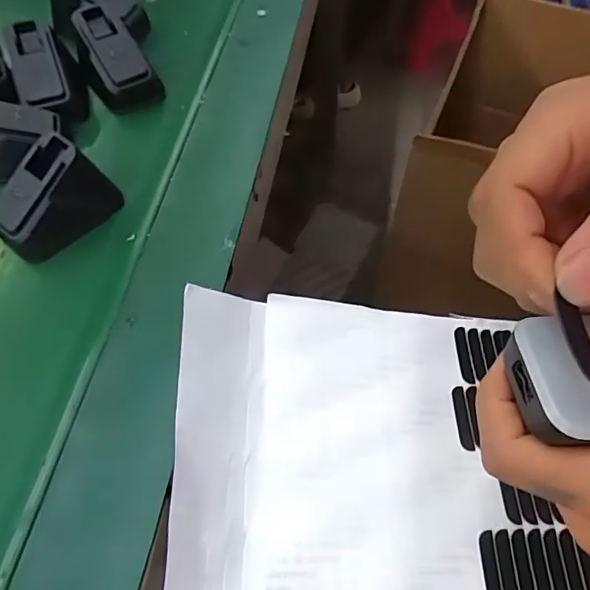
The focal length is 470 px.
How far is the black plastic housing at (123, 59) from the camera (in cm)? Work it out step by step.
Edges: (79, 8), (141, 109)
True span ≈ 8.4 cm
Span in the image = √((141 − 79)² + (109 − 8)²) = 119 px
Depth = focal length × true span ÷ span in the image = 470 × 8.4 ÷ 119 = 33.2 cm
